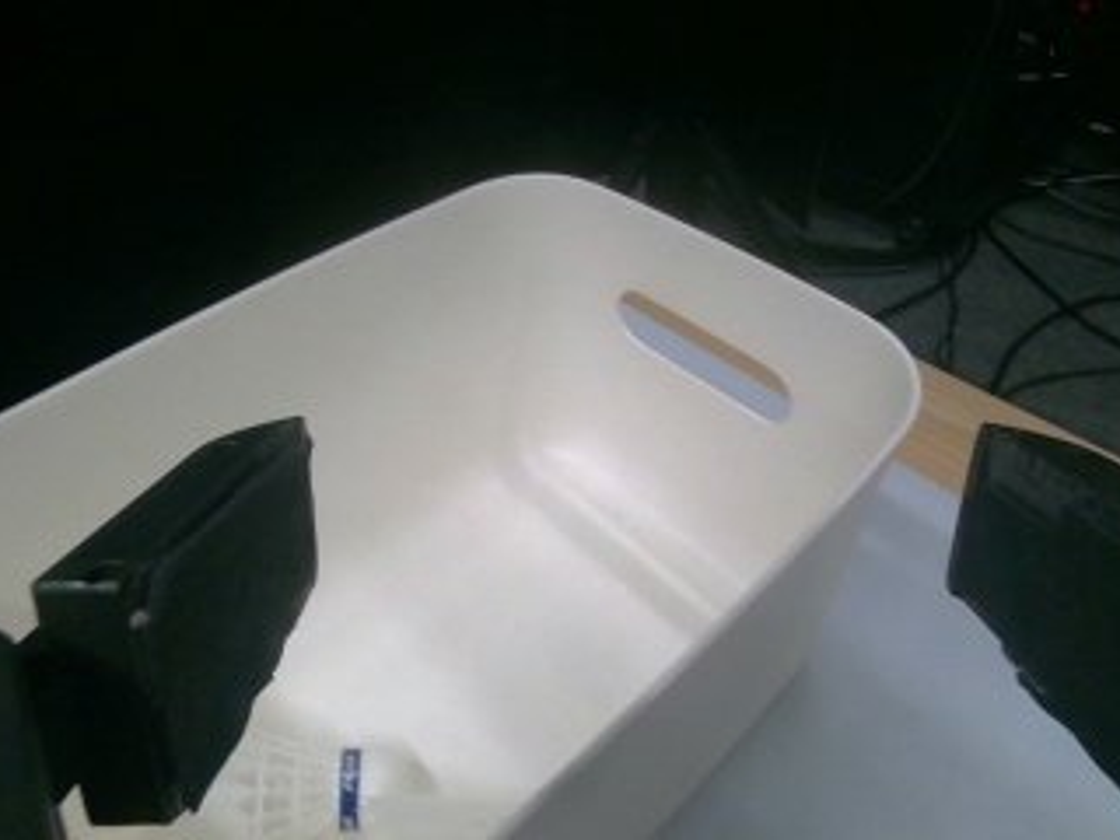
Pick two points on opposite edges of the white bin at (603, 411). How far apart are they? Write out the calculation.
True size ~ 20.2 cm
Opposite edges: (312, 725), (422, 212)
Apparent size = sqrt((422 - 312)**2 + (725 - 212)**2) = 525 px
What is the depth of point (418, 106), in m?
1.194
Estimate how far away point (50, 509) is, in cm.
23.6
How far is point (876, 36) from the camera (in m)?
1.213
